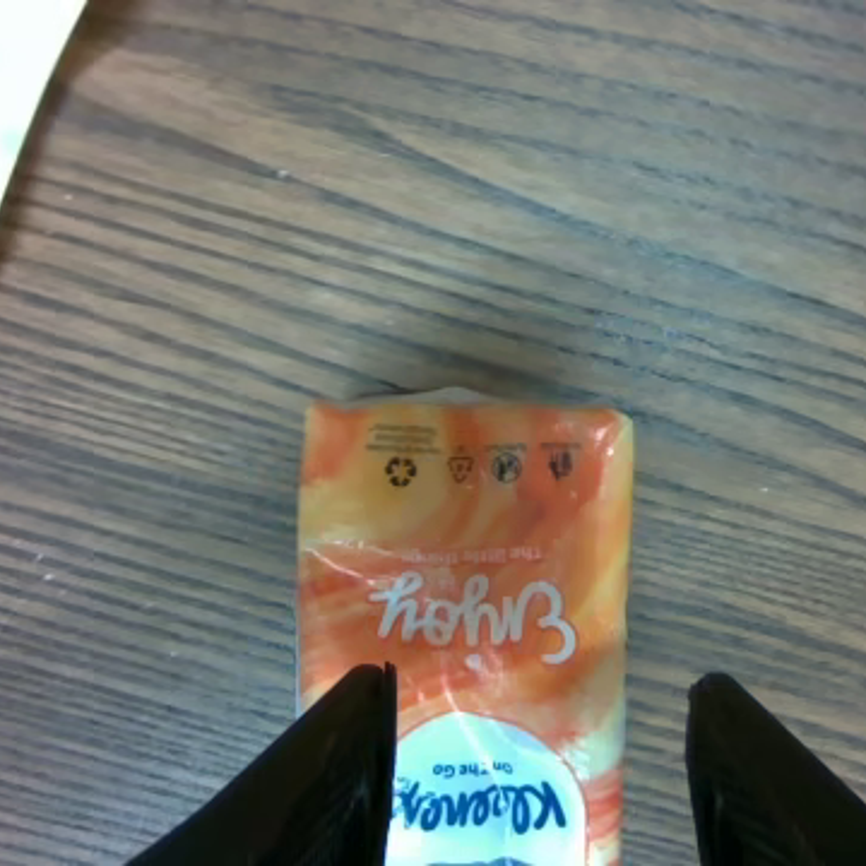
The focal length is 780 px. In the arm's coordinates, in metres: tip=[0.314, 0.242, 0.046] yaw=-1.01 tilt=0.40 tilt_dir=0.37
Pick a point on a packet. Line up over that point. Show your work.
Packet: pixel (463, 491)
Spot straight below the gripper: (537, 662)
Offset right in the picture ≈ -0.011 m
Offset up in the picture ≈ 0.025 m
Picture right, in the arm's axes = (cos(yaw), sin(yaw)) = (cos(-1.01), sin(-1.01)) = (0.532, -0.847)
Picture up, in the arm's axes = (-sin(yaw), cos(yaw)) = (0.847, 0.532)
Move = offset right × picture right + offset up × picture up = -0.011 × (0.532, -0.847) + 0.025 × (0.847, 0.532) = (0.015, 0.023) m
Target = tip + move = (0.314, 0.242) + (0.015, 0.023) = (0.329, 0.265) m
Length of the move = √(0.015² + 0.023²) = 0.027 m
Lined up to begin with (within 0.02 m)? 0.027 ≥ 0.02, so no
